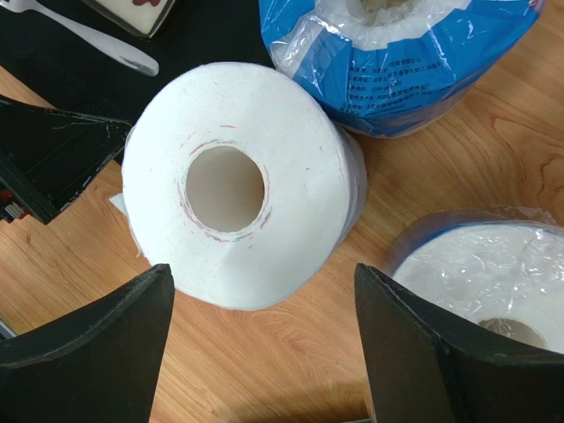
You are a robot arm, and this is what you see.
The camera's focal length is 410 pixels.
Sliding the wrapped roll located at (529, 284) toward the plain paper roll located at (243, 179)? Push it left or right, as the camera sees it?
left
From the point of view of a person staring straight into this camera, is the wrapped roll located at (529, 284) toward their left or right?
left
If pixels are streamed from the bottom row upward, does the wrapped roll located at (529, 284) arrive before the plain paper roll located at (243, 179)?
yes
